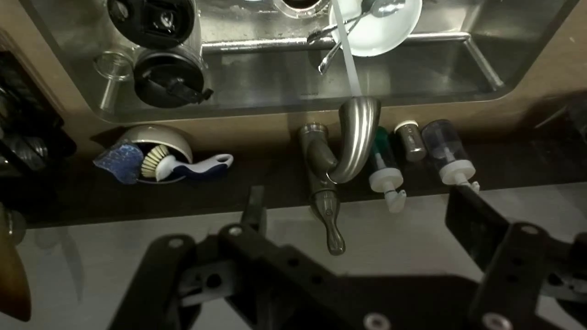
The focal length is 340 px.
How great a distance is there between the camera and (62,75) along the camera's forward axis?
1.574 ft

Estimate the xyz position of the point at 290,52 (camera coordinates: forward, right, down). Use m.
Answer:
(0.689, -0.011, -0.234)

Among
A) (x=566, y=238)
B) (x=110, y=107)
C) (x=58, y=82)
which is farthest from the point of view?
(x=566, y=238)

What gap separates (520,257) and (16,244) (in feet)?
2.45

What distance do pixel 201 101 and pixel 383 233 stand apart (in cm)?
41.5

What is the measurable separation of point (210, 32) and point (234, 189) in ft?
1.01

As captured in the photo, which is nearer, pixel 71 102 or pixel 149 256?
pixel 149 256

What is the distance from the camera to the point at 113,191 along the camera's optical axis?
0.67 meters

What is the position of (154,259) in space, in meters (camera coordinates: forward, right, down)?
(0.100, -0.042, 0.028)

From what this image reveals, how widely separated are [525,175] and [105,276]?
2.765 feet

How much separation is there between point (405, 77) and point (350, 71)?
287 mm

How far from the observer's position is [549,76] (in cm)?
58.3

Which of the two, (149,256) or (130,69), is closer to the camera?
(149,256)

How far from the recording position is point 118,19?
40.9 centimetres

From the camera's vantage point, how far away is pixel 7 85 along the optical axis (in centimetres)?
46.5

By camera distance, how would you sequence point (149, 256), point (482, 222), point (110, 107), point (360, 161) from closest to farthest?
point (149, 256)
point (482, 222)
point (360, 161)
point (110, 107)

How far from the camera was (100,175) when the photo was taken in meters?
0.68

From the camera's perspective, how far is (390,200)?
0.57 metres

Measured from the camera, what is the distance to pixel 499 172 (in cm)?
71.3

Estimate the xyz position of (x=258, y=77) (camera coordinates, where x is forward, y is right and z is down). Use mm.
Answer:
(649, -70, -172)

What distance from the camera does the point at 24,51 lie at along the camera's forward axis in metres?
0.44

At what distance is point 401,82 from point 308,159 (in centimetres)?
24.8

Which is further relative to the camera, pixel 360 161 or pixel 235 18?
pixel 235 18
